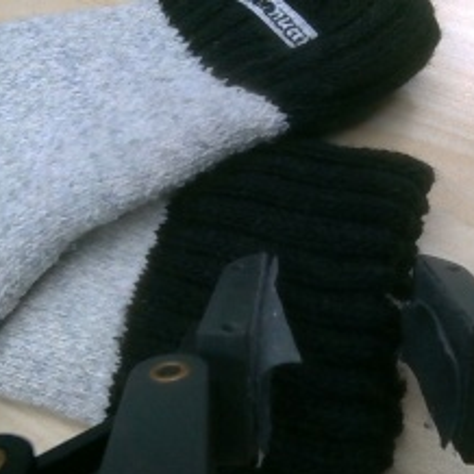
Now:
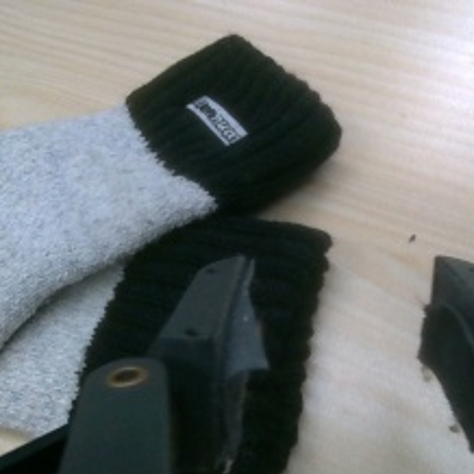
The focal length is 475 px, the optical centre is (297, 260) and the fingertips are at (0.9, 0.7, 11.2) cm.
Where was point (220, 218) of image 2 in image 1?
[292, 142]
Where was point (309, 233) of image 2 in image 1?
[414, 164]
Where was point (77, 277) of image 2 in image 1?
[110, 215]
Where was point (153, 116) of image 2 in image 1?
[192, 9]
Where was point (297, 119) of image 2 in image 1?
[389, 14]
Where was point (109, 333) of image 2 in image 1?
[155, 290]
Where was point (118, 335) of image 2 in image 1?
[167, 293]
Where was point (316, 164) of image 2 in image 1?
[410, 75]
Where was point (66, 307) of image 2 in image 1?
[96, 254]
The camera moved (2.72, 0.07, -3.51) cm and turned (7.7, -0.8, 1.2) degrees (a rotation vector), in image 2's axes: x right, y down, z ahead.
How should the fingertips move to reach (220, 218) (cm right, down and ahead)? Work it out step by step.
Same point in image 1: (292, 142)
Lens distortion: small
Without the rotation = (292, 142) rotated by (-7.7, 0.8, -1.2) degrees = (297, 208)
Parallax in x = 297 - 220 = 77 px
Pixels from centre = 297 - 297 = 0 px
Depth = (focal length · move right - pixels from centre · move ahead) / parallax = (475 · 2.72 - 0 · (-3.51)) / 77 = (1292 - 0) / 77 = 1292 / 77 = 16.8 cm
Right of the camera = (x - centre x) · depth / focal length = (220 - 297) · 16.8 / 475 = -2.7 cm
Down from the camera = (y - centre y) · depth / focal length = (218 - 260) · 16.8 / 475 = -1.5 cm
Offset = (right, down, depth) - fingertips = (-2.7, -1.5, 16.8) - (0.9, 0.7, 11.2) = (-3.6, -2.2, 5.6) cm
Between the fingers? no
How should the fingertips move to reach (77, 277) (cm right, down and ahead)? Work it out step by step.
Same point in image 1: (110, 215)
Lens distortion: small
Without the rotation = (110, 215) rotated by (-7.7, 0.8, -1.2) degrees = (118, 283)
Parallax in x = 118 - 77 = 41 px
Pixels from centre = 118 - 297 = -179 px
Depth = (focal length · move right - pixels from centre · move ahead) / parallax = (475 · 2.72 - (-179) · (-3.51)) / 41 = (1292 - 628.29) / 41 = 663.71 / 41 = 16.2 cm
Right of the camera = (x - centre x) · depth / focal length = (77 - 297) · 16.2 / 475 = -7.5 cm
Down from the camera = (y - centre y) · depth / focal length = (277 - 260) · 16.2 / 475 = 0.6 cm
Offset = (right, down, depth) - fingertips = (-7.5, 0.6, 16.2) - (0.9, 0.7, 11.2) = (-8.4, -0.1, 5.0) cm
Between the fingers? no
